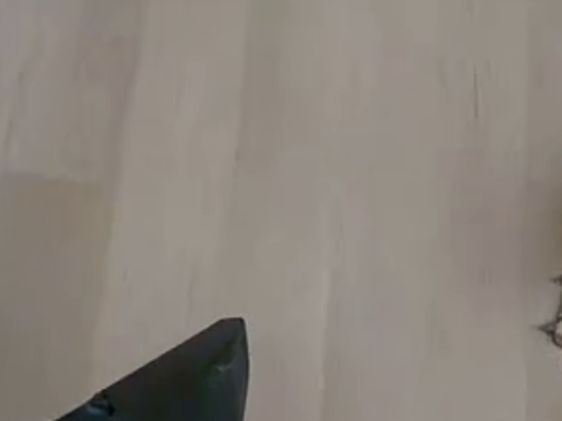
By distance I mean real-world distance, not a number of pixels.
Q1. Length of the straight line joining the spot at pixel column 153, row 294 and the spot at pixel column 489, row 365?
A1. Best guess: 15.1 centimetres.

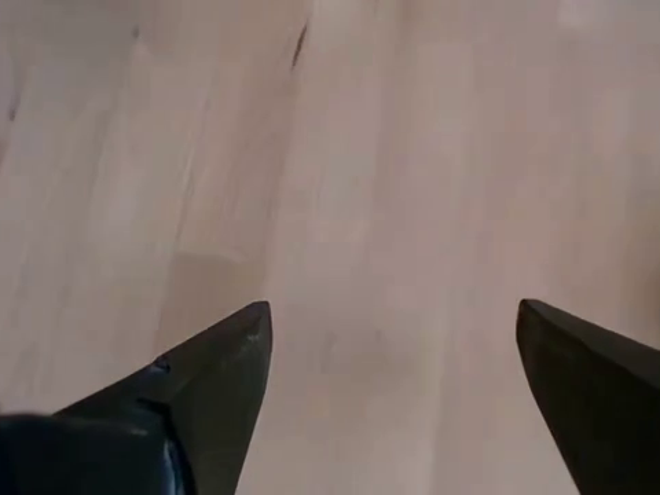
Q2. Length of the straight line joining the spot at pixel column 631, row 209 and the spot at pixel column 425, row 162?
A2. Best guess: 11.7 centimetres.

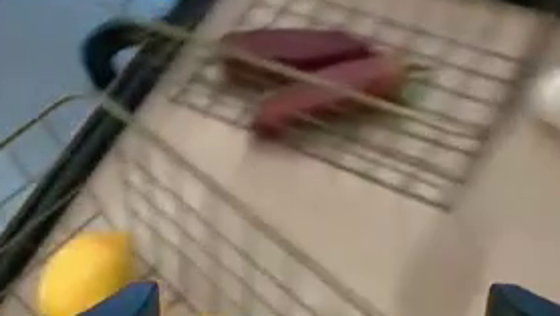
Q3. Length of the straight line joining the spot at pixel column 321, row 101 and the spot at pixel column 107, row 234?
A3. Best guess: 18.4 centimetres.

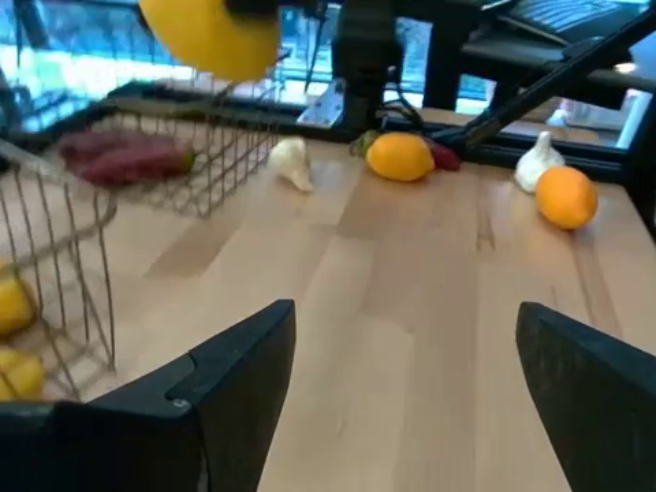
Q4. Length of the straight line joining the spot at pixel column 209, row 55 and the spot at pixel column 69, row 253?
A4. Best guess: 30.0 centimetres.

